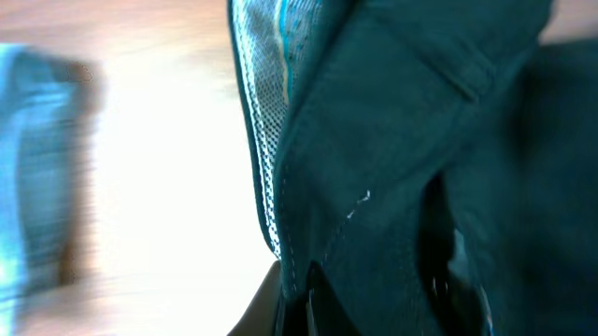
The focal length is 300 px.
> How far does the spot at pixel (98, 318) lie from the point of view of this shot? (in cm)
around 29.3 cm
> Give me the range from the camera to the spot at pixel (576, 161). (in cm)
around 22.3 cm
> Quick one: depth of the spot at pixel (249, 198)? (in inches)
around 10.6 in
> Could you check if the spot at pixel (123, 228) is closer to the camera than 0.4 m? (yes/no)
yes
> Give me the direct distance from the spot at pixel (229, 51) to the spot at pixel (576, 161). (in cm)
around 29.4 cm
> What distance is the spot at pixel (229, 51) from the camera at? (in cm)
around 27.7 cm
